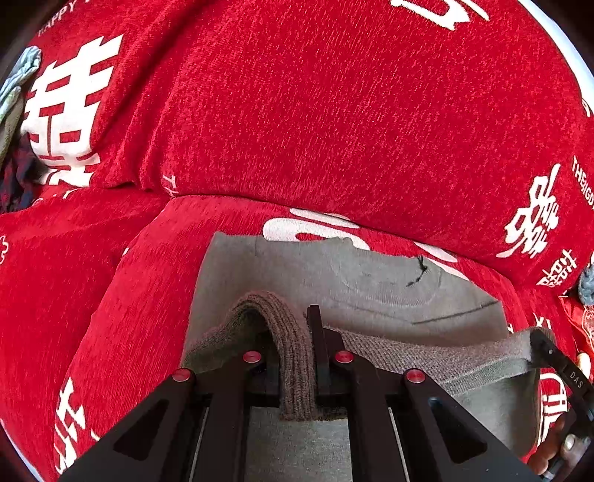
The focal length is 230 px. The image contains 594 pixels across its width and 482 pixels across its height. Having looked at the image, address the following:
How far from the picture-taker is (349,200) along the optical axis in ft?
0.88

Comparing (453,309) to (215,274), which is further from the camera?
(453,309)

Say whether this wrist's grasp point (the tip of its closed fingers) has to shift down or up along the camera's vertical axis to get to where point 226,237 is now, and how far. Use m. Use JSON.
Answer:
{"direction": "up", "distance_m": 0.051}

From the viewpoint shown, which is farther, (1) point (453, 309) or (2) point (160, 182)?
(2) point (160, 182)

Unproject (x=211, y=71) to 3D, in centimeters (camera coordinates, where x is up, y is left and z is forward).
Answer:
(19.8, 9.6, 17.7)

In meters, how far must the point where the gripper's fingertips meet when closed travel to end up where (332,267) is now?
0.13

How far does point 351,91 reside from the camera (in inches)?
6.96

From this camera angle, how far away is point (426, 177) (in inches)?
8.73

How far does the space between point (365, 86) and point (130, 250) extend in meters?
0.32

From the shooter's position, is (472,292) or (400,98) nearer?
(400,98)

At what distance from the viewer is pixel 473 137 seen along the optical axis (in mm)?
182

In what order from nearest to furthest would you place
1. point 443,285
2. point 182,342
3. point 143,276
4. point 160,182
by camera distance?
1. point 182,342
2. point 143,276
3. point 443,285
4. point 160,182

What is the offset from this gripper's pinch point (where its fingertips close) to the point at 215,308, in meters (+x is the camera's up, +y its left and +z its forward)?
(-0.011, 0.069, 0.047)

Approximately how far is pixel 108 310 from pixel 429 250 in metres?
0.44

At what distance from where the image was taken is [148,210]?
0.30 meters

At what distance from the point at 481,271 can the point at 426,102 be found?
33.4 centimetres

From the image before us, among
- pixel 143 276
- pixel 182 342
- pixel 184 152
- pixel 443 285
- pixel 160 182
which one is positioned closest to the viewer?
pixel 182 342

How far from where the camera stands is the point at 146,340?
0.540 ft

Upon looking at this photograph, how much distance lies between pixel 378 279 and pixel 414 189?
0.11 meters

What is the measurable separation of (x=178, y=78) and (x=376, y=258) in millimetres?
342

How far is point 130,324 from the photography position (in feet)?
0.56

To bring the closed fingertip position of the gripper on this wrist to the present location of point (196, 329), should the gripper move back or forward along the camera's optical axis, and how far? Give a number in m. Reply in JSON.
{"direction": "forward", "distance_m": 0.034}

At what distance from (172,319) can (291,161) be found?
202 millimetres

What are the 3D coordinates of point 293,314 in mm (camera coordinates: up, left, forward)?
(-26, 3, 97)

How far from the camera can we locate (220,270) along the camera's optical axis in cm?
20.0

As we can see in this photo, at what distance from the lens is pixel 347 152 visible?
21.8 centimetres

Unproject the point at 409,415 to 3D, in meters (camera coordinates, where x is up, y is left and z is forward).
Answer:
(-0.052, -0.035, 0.054)
